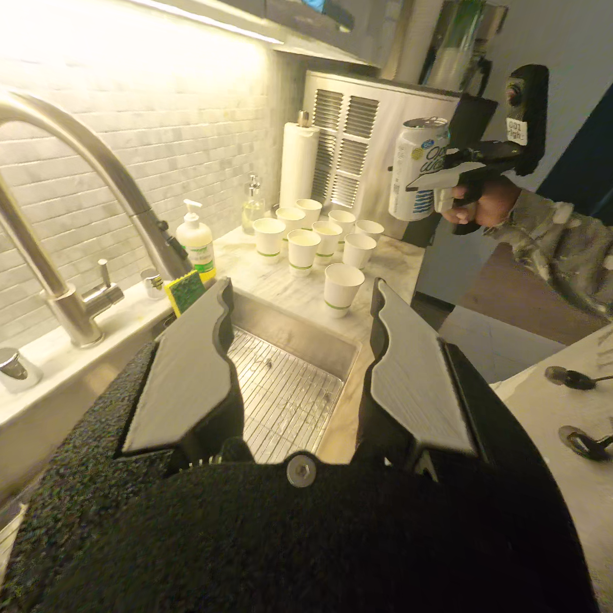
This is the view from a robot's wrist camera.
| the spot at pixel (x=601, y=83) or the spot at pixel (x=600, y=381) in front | spot at pixel (x=600, y=381) |
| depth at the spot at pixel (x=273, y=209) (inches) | 39.2 |
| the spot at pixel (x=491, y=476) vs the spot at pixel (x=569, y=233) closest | spot at pixel (x=491, y=476) |
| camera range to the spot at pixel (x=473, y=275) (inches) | 74.3 |
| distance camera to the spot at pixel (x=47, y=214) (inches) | 16.7 |
